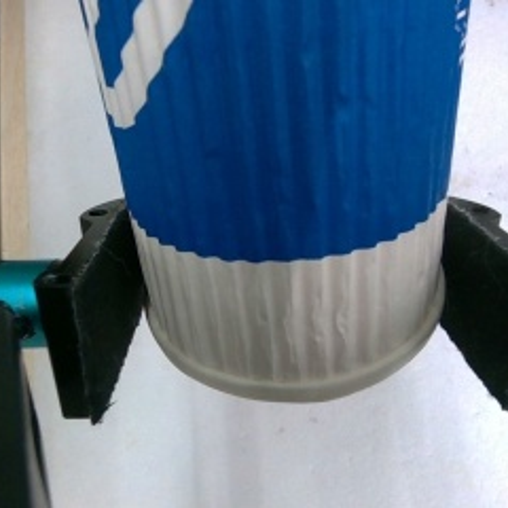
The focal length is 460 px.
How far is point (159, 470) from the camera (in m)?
0.179
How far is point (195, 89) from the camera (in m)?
0.065
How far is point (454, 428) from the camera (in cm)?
19.5
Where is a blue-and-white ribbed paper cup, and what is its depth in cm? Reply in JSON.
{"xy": [280, 100], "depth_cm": 6.3}
